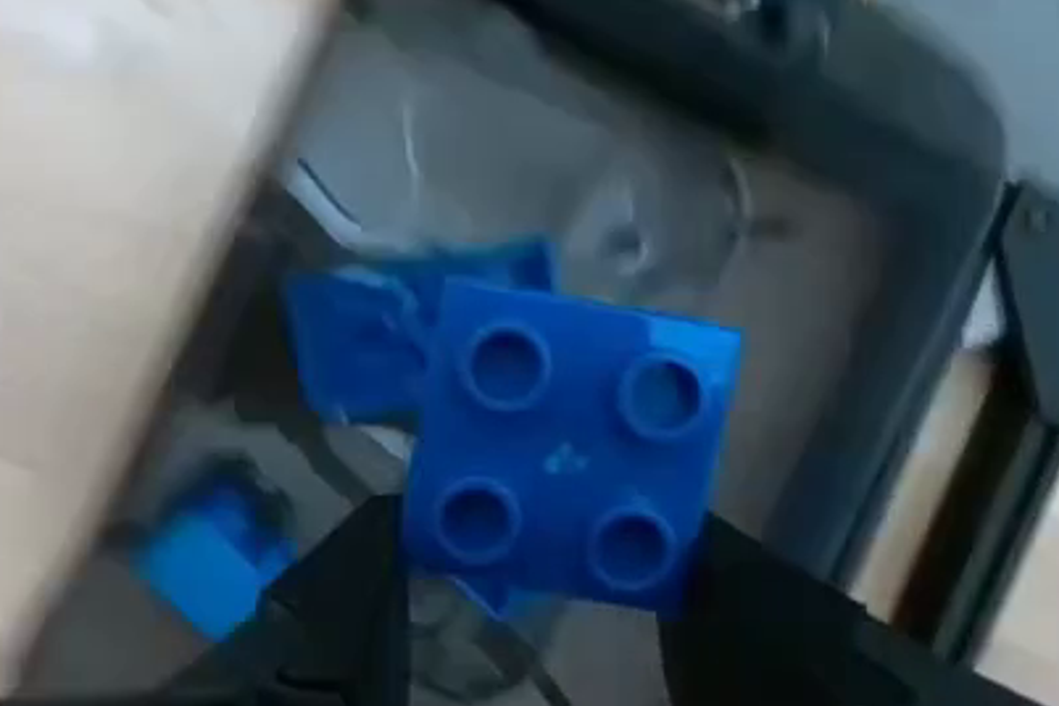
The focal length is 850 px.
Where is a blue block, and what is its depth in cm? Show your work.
Pixel: (580, 388)
Endpoints: (421, 421), (709, 474)
Size in the image = √((709 - 421)² + (474 - 421)²) = 293 px
True size ≈ 3.0 cm
Depth = focal length · true size / size in the image = 850 · 3.0 / 293 = 8.7 cm
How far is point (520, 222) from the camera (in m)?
0.229
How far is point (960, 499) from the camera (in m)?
0.267
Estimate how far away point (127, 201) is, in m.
0.211
